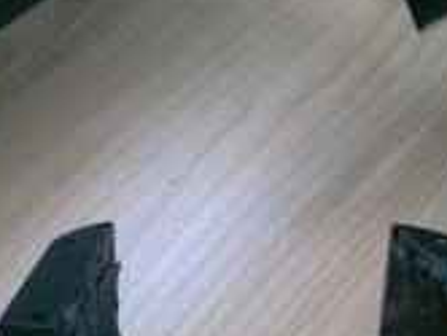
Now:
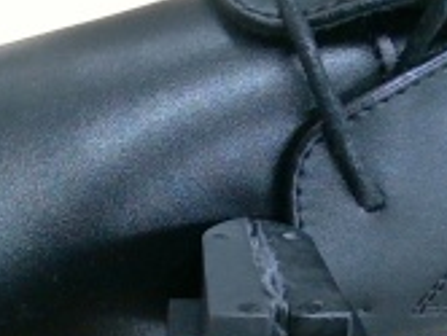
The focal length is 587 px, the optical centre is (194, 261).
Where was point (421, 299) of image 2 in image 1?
out of view
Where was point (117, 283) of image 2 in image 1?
out of view
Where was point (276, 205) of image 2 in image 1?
out of view
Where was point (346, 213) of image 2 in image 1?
out of view
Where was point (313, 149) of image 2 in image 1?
out of view
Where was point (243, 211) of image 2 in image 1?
out of view
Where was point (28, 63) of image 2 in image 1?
out of view
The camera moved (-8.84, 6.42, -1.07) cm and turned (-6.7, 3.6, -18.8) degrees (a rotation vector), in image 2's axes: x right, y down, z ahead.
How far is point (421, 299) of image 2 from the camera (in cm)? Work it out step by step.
Match in image 1: out of view, so can't triangulate
Depth ≈ 13.1 cm
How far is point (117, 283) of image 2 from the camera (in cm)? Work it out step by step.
Match in image 1: out of view, so can't triangulate
Depth ≈ 11.8 cm
